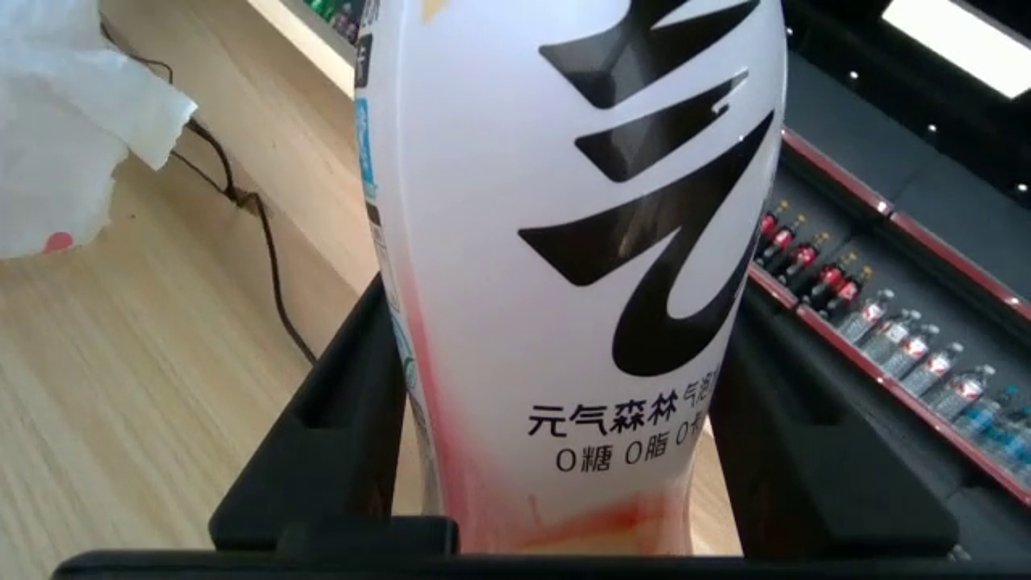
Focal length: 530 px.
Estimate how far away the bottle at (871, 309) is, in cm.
167.8
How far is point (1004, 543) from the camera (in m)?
1.519
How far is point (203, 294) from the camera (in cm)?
34.5
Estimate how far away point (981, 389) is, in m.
1.501
